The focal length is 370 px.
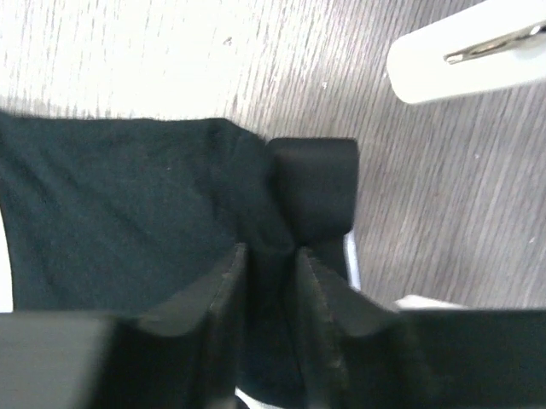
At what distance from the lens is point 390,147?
0.478 feet

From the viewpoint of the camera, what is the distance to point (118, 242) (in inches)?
5.60

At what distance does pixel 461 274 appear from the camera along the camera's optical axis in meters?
0.16

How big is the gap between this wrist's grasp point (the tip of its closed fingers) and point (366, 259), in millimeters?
41

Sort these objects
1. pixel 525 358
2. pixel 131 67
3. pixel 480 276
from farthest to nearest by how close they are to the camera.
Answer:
pixel 480 276
pixel 131 67
pixel 525 358

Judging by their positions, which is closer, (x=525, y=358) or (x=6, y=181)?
(x=525, y=358)

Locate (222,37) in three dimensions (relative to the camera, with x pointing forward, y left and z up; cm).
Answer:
(13.6, 1.9, 6.2)

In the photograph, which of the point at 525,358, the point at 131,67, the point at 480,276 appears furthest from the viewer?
the point at 480,276

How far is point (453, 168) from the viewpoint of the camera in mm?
148

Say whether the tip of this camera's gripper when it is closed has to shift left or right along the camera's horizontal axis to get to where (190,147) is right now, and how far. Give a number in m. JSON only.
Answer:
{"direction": "left", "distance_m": 0.030}

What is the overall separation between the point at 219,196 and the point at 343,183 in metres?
0.05

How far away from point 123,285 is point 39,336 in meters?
0.12

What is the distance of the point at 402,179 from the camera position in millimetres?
148

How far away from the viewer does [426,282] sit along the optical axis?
157 mm

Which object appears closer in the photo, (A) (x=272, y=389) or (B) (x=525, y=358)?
(B) (x=525, y=358)

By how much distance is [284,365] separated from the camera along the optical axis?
14.1 cm

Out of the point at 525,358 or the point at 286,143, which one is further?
the point at 286,143

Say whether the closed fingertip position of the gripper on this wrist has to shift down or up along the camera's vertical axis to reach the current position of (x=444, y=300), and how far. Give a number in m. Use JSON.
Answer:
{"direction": "down", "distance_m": 0.022}

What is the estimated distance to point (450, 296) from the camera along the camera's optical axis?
0.521ft

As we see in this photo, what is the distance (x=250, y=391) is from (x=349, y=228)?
7.6 cm

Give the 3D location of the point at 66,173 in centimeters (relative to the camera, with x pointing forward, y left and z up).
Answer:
(13.9, 7.7, 1.2)

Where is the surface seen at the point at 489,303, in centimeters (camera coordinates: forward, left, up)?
(16.0, -9.6, -4.4)

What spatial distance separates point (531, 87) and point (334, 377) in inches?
5.76

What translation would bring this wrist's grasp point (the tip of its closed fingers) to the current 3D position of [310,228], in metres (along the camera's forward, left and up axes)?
(-0.008, -0.015, 0.011)

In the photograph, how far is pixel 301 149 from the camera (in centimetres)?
13.8

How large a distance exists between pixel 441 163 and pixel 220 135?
88 mm

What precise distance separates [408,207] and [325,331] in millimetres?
98
